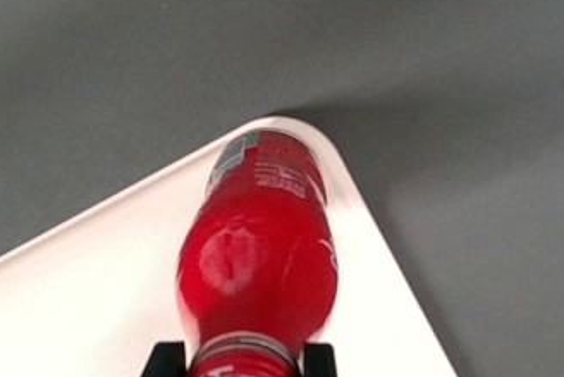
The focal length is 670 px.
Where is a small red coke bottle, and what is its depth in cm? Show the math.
Position in the image: (260, 247)
Edges: (181, 312), (331, 312)
Apparent size = 331 - 181 = 150 px
Actual size ≈ 4.1 cm
Depth = focal length · actual size / apparent size = 670 · 4.1 / 150 = 18.3 cm
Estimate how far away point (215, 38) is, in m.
0.333
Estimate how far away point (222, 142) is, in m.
0.339
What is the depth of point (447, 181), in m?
0.332
